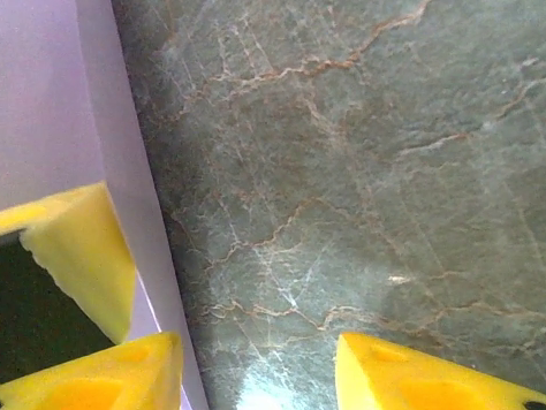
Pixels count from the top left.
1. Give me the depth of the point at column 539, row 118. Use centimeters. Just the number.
6.2
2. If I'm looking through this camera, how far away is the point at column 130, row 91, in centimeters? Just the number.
13.4
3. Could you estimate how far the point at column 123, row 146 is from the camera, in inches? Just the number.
5.1
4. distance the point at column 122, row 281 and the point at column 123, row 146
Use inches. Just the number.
1.6
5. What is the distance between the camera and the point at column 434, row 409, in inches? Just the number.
3.0
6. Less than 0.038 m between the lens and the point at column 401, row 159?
No.
